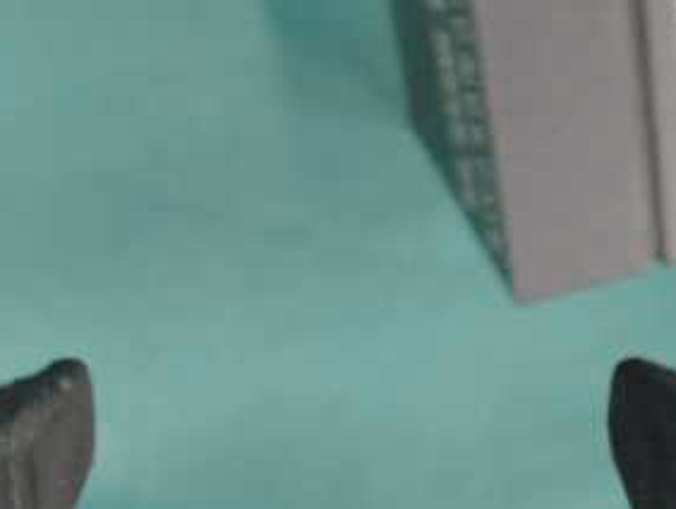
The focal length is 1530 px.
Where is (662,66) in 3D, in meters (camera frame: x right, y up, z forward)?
(0.066, 0.038, 0.313)

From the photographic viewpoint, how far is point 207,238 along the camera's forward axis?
0.408m

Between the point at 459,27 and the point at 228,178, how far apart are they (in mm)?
105

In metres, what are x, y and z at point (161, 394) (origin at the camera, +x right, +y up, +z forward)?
(-0.050, -0.039, 0.428)

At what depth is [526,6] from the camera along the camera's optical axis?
300 mm

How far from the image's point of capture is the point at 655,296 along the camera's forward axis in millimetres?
454

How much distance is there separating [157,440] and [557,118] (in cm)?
17.5

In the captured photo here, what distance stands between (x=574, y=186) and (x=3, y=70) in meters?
0.143

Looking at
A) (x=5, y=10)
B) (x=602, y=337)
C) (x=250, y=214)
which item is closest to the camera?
(x=5, y=10)

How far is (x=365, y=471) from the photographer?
1.505 feet

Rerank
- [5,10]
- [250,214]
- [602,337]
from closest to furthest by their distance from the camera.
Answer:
[5,10] < [250,214] < [602,337]

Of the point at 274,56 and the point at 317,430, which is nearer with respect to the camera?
the point at 274,56

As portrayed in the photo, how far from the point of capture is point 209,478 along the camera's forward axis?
1.464 feet

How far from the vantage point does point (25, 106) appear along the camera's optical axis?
1.240ft

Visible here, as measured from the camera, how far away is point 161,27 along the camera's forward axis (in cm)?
37.7

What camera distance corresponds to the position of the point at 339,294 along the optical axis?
16.78 inches

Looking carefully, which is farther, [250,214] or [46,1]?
[250,214]

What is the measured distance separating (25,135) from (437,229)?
116 mm

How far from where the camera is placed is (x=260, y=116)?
39.5cm

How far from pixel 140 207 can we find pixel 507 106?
0.408ft

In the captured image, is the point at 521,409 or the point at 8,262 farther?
the point at 521,409

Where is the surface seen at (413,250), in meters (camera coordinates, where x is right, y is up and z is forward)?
(0.021, 0.001, 0.425)

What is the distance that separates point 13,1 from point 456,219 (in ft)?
0.441
